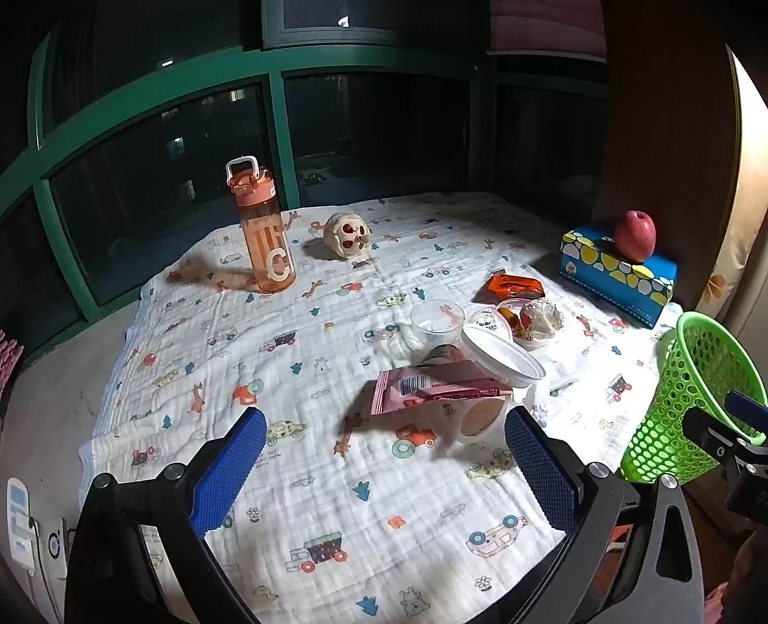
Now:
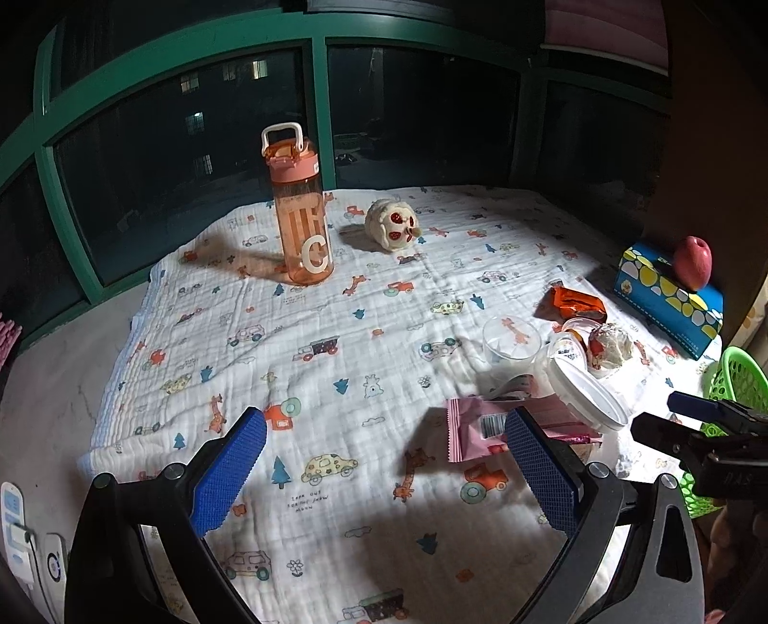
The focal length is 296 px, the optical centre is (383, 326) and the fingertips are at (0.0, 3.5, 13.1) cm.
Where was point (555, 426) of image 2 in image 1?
[465, 382]
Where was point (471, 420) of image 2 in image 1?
[393, 383]
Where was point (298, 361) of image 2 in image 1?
[263, 352]
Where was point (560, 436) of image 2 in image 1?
[468, 389]
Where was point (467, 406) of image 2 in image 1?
[394, 374]
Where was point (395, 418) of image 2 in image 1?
[339, 390]
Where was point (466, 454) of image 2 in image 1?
[385, 408]
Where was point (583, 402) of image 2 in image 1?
[486, 358]
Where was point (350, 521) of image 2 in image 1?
[298, 473]
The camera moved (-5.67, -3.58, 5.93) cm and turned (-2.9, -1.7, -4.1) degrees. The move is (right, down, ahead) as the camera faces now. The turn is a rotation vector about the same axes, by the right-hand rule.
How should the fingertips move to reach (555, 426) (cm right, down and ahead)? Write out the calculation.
Same point in image 1: (465, 382)
Lens distortion: too large to triangulate
Estimated depth ≈ 19.2 cm
Right of the camera ≈ 13.4 cm
Down from the camera ≈ 7.7 cm
Offset = (right, down, depth) - fingertips = (13.4, 7.7, 19.2) - (0.0, 3.5, 13.1) = (13.4, 4.2, 6.1) cm
Would the fingertips close on that exact spot? no
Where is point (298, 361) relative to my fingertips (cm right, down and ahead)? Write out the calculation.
Same point in image 1: (263, 352)
Lens distortion: small
Corrected for the turn = (263, 352) rotated by (2.9, 1.7, 4.1) degrees = (272, 329)
Shift in y = 329 - 361 = -32 px
Pixels from centre = 329 - 326 = 3 px
Depth = (focal length · move down - pixels from centre · move ahead) / shift = (296 · (-3.58) - 3 · 5.93) / (-32) = (-1059.68 - 17.79) / (-32) = -1077.47 / (-32) = 33.7 cm
Right of the camera ≈ -10.0 cm
Down from the camera ≈ 4.1 cm
Offset = (right, down, depth) - fingertips = (-10.0, 4.1, 33.7) - (0.0, 3.5, 13.1) = (-10.0, 0.6, 20.6) cm
Would the fingertips close on that exact spot? no
